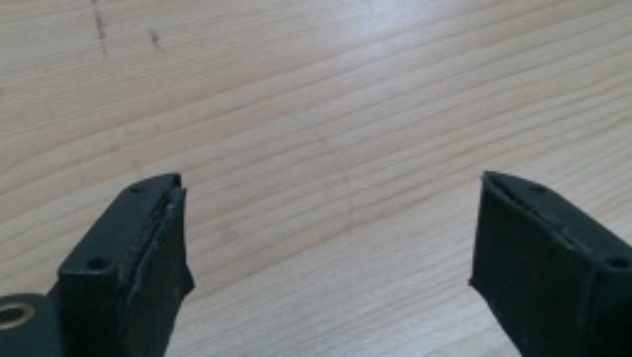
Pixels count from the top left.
The distance from the camera to the spot at pixel [380, 333] is 148 millimeters.
The range from the camera to the spot at pixel [613, 128] is 196 millimeters.
The range from the camera to the spot at pixel [99, 187] is 174 millimeters.
When the spot at pixel [89, 309] and the spot at pixel [415, 50] are compared by camera distance, the farther is the spot at pixel [415, 50].
A string stretched from the spot at pixel [30, 289] to the spot at pixel [89, 309] would measure 100 millimeters.
Measured from the camera, the spot at pixel [30, 289] is 151 millimeters away.
The spot at pixel [442, 216] sits 172 millimeters from the camera.
The Euclidean distance from the spot at pixel [442, 216] to the spot at pixel [415, 50] measures 80 millimeters.
